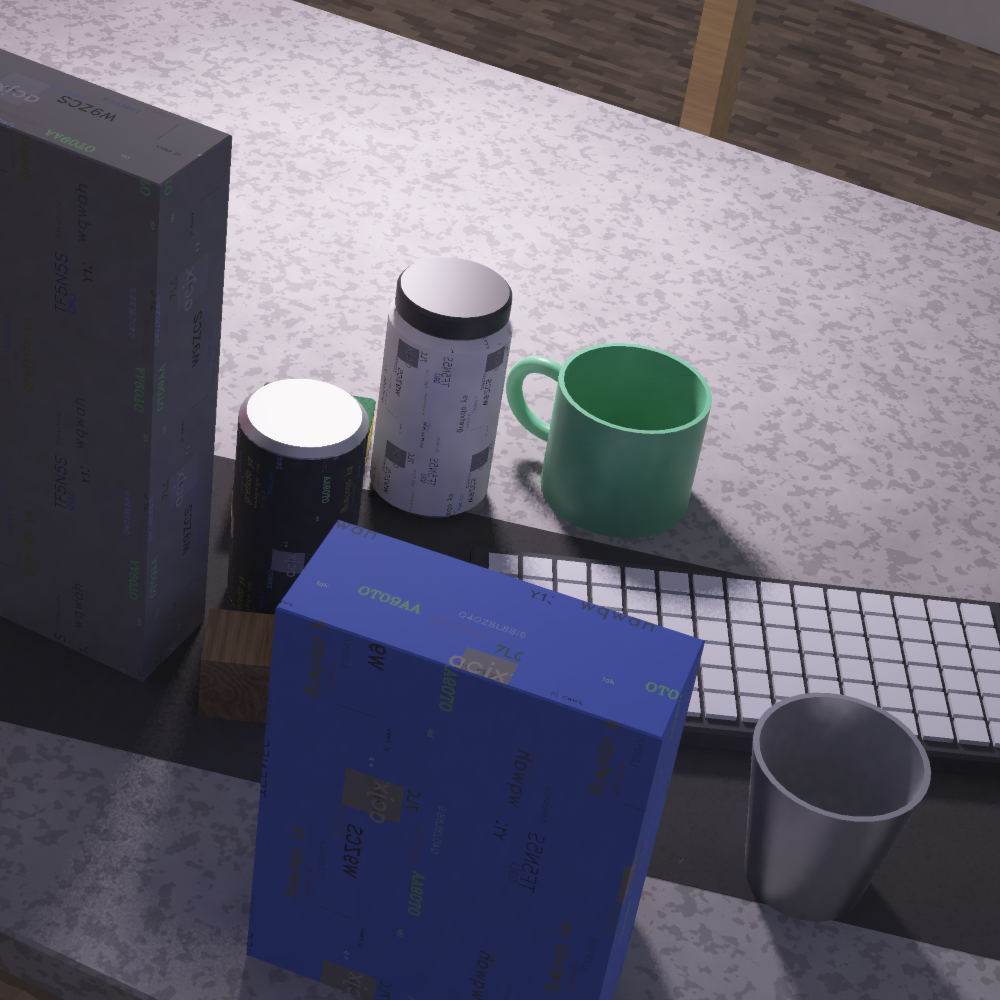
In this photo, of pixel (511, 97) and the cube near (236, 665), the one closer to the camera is the cube near (236, 665).
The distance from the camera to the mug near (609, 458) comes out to 119.3 cm.
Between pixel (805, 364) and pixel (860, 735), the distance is 42.4 cm.
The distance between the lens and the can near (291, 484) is 106.2 cm.
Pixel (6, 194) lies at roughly 94.8 cm from the camera.
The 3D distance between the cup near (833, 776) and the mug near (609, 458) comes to 24.4 cm.
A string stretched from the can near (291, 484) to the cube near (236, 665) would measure 9.4 cm.
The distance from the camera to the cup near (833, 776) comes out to 103.7 cm.
